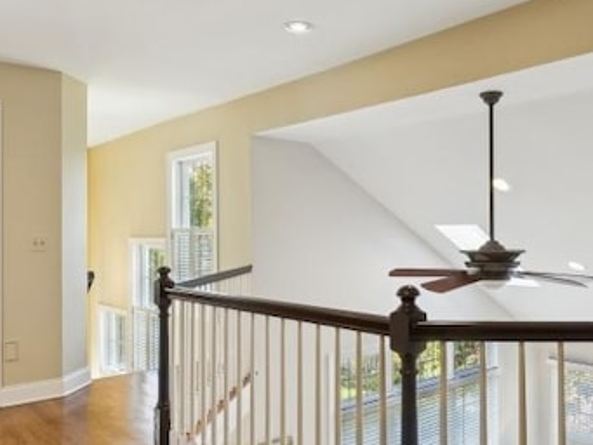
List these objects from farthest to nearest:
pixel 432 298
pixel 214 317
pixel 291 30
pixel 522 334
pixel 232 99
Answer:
1. pixel 432 298
2. pixel 232 99
3. pixel 291 30
4. pixel 214 317
5. pixel 522 334

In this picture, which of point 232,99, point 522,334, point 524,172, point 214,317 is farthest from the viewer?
point 232,99

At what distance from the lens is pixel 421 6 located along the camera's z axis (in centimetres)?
333

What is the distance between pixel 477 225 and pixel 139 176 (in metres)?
4.16

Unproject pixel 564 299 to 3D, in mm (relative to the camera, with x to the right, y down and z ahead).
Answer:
(3099, 894, 6675)

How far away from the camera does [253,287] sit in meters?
5.50

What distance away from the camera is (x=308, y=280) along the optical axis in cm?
592

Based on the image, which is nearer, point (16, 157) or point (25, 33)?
point (25, 33)

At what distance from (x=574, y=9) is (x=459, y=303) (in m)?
5.13

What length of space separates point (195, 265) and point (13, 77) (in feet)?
8.38

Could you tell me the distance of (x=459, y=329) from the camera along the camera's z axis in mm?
1762

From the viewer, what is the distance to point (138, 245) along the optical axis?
799cm

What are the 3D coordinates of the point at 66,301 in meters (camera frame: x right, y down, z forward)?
(-1.79, 0.64, 5.11)

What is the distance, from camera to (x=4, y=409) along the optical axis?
4.71 m

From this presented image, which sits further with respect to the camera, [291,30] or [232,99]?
[232,99]

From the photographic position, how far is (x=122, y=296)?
8.40m

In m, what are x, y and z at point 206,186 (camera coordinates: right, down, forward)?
(-0.93, -0.37, 6.67)

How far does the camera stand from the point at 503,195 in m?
5.22

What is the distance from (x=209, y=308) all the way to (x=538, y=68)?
2.20 m

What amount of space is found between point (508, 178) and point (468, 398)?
4.34 metres

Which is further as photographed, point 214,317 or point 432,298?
point 432,298

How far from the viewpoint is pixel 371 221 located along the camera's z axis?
6.51 metres

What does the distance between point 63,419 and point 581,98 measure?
4.09 m
